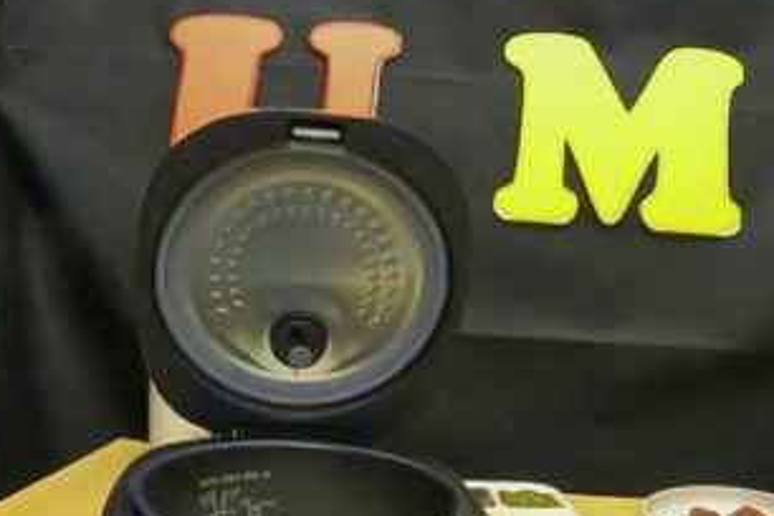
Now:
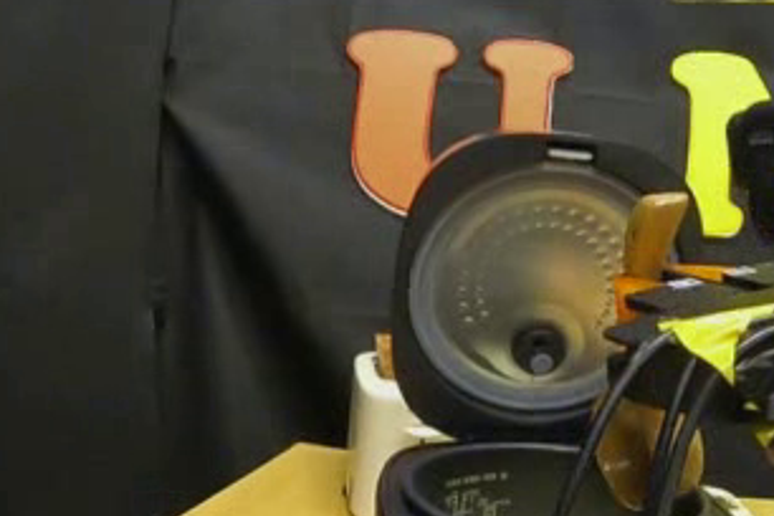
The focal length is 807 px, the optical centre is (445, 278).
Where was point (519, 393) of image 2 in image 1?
[279, 386]
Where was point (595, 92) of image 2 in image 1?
[423, 74]
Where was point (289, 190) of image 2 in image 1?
[109, 179]
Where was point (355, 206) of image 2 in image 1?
hidden
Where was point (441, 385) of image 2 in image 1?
[195, 378]
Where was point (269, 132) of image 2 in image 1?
[90, 120]
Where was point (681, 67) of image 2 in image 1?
[515, 48]
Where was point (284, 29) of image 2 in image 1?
[110, 15]
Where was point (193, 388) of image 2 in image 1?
[19, 382]
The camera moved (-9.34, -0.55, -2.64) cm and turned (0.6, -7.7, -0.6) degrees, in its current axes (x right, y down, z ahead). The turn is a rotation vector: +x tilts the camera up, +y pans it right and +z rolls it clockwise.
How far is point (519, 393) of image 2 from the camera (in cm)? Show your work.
Match in image 1: (279, 386)
Lens distortion: too large to triangulate
Depth ≈ 56.1 cm
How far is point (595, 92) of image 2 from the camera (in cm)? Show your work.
Match in image 1: (423, 74)
Lens distortion: too large to triangulate
Depth ≈ 103.3 cm
